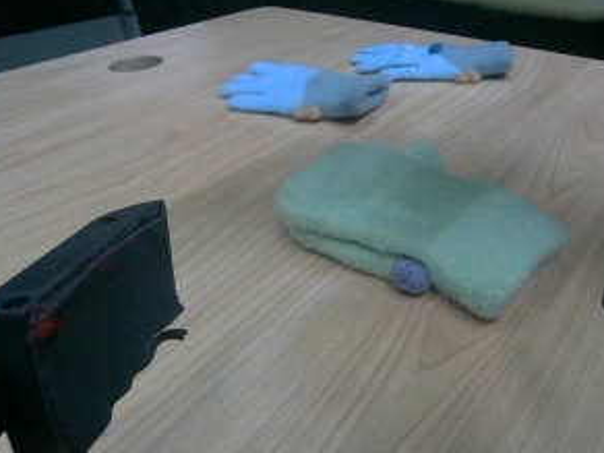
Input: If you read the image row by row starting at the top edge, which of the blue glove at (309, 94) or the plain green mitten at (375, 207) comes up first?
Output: the blue glove
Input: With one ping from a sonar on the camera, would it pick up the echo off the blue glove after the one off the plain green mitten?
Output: yes
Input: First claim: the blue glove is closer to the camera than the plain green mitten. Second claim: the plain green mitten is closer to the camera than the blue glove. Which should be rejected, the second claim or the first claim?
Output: the first claim
